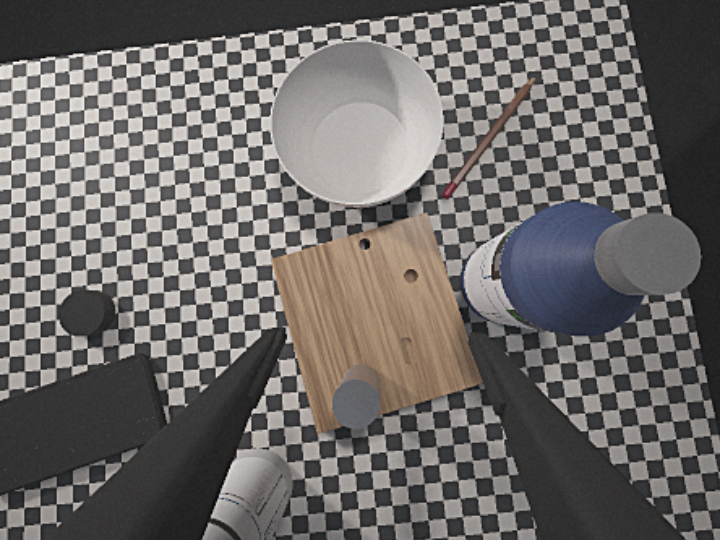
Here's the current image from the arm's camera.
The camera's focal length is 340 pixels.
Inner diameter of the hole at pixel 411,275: 0.011 m
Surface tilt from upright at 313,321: 90°
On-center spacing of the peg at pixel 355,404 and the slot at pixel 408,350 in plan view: 0.045 m
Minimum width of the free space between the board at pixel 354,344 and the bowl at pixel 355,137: 0.021 m
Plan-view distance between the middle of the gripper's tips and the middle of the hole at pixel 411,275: 0.044 m
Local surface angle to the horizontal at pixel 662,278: 0°
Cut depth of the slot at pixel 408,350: 0.003 m
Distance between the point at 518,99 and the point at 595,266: 0.218 m
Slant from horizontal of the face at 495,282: 90°
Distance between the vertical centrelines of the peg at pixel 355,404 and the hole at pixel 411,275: 0.094 m
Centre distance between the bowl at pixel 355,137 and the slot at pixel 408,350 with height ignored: 0.177 m
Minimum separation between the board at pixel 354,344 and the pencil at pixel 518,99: 0.022 m
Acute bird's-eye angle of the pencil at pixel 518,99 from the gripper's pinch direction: 54°
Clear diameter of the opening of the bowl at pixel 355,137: 0.126 m
